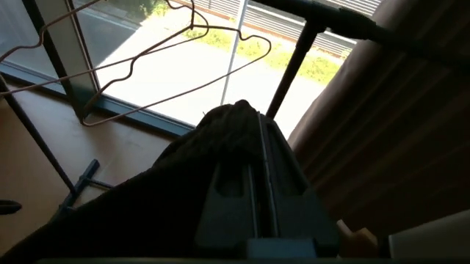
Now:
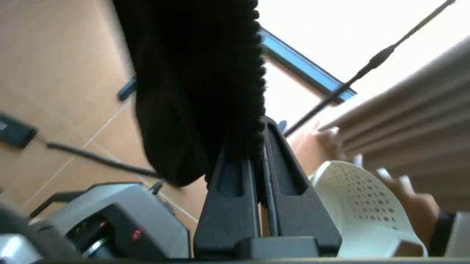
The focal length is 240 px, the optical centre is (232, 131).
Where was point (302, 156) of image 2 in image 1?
hidden
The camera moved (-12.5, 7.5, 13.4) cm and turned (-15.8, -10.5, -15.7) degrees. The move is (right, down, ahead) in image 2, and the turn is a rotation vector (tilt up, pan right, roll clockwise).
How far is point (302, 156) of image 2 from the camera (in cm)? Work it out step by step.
Match in image 1: hidden, so can't triangulate
Depth by eye ≈ 124.8 cm
